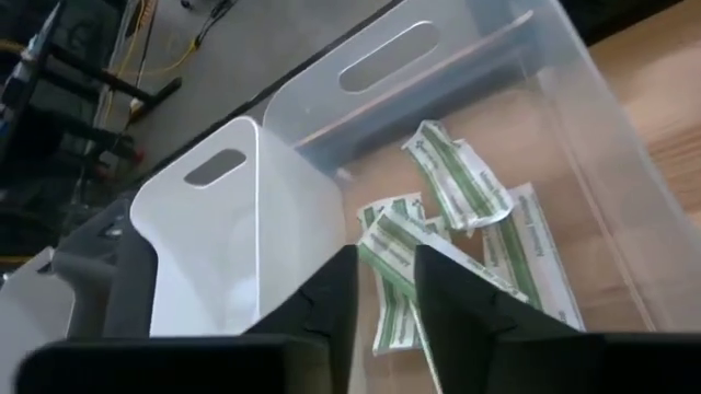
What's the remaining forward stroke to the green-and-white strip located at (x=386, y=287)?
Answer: 7.7 centimeters
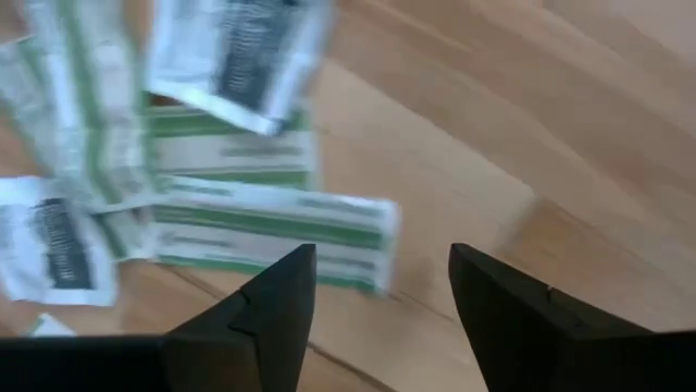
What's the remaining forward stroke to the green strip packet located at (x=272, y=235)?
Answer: 1.4 centimeters
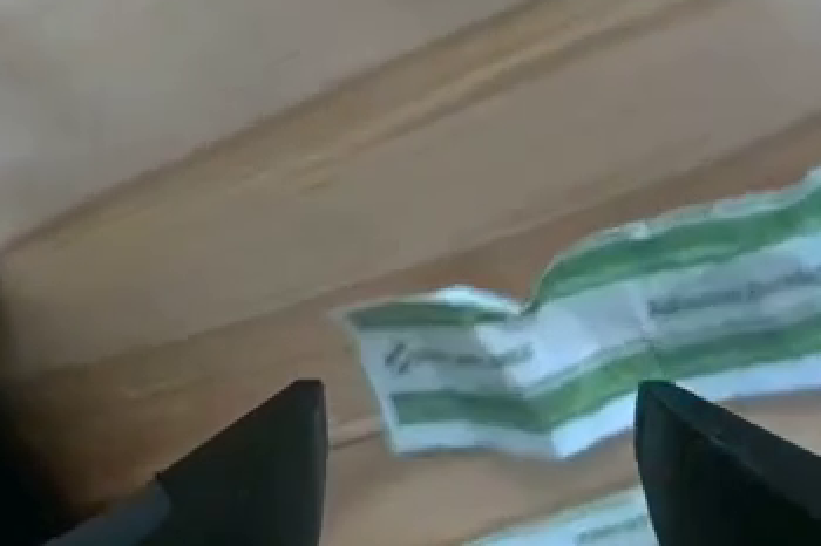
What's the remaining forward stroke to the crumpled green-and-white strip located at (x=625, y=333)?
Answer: 1.6 centimeters
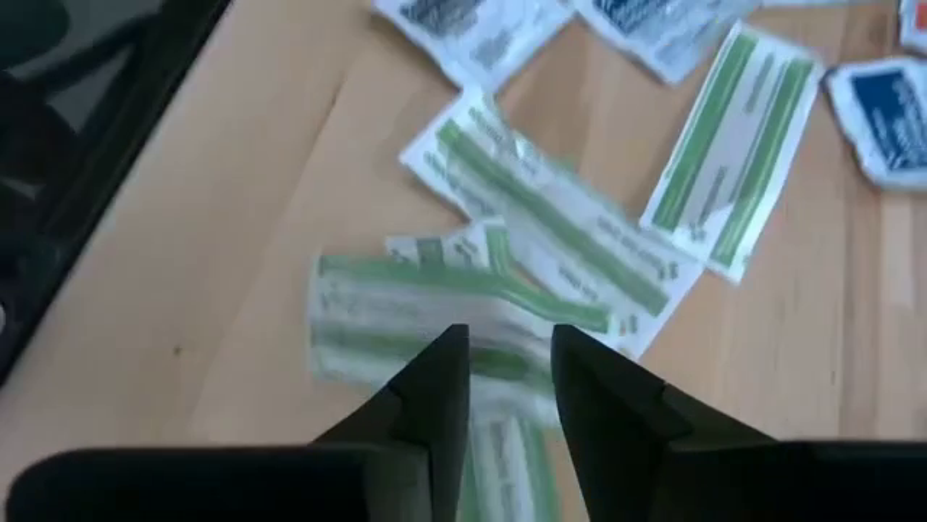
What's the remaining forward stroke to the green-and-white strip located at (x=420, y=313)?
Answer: 1.9 centimeters
